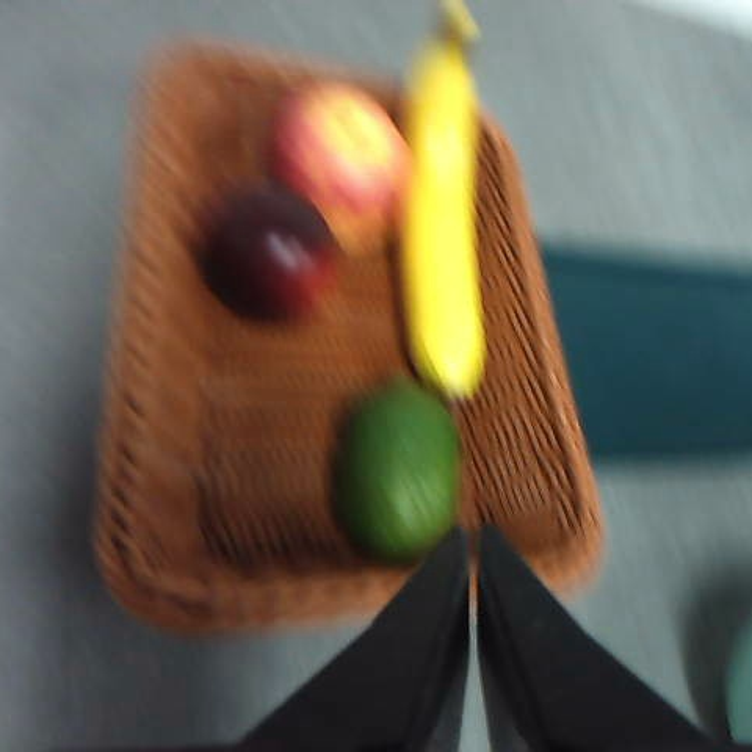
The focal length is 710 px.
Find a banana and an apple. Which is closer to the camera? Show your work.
Banana: pixel (442, 304), depth ≈ 36.3 cm
Apple: pixel (271, 254), depth ≈ 31.6 cm
Comparison: 31.6 < 36.3
Closer to the camera: apple
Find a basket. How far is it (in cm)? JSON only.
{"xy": [220, 539], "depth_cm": 30.3}
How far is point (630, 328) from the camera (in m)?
0.48
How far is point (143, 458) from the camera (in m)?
0.25
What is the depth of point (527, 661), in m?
0.08
